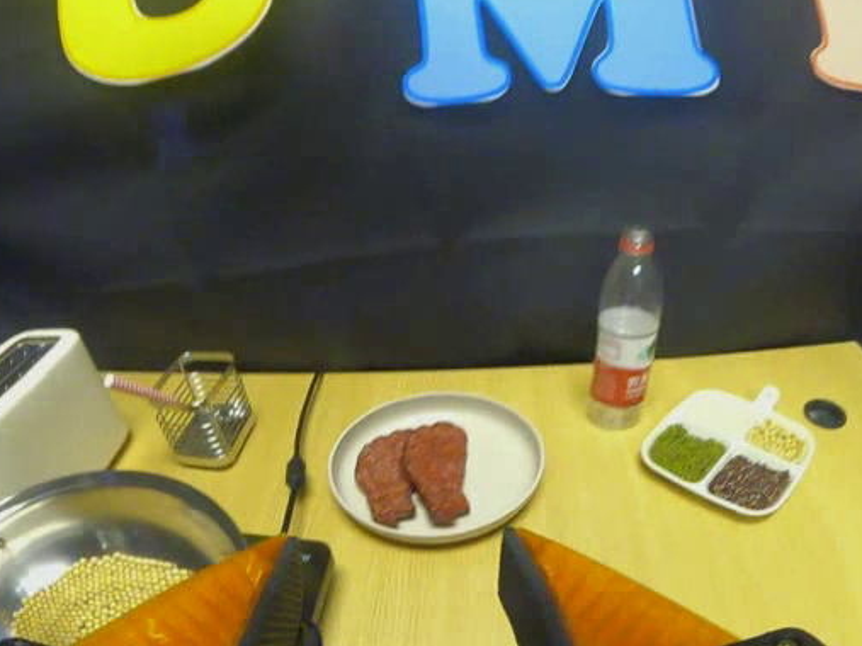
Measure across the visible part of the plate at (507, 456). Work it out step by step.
Real size ≈ 20.8 cm
Edges: (328, 469), (543, 469)
Size in pixels = 543 − 328 = 215 px
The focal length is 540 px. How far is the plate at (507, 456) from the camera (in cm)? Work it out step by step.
Distance from the camera = focal length × real size ÷ size in pixels = 540 × 20.8 ÷ 215 = 52.2 cm
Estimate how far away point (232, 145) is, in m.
0.561
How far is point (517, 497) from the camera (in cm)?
46.5
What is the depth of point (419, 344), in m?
0.671
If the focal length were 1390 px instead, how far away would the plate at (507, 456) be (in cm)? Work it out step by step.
Distance from the camera = focal length × real size ÷ size in pixels = 1390 × 20.8 ÷ 215 = 134.5 cm
